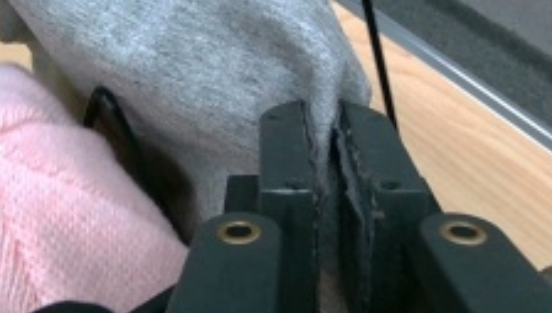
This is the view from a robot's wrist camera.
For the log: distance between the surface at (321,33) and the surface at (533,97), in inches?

47.6 inches

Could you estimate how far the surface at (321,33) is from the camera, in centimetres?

10.3 centimetres

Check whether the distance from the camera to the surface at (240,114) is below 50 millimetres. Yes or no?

No

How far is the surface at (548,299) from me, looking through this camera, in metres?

0.058 metres

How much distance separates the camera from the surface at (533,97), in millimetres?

1170 millimetres

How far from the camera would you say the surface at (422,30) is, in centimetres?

126.6 centimetres

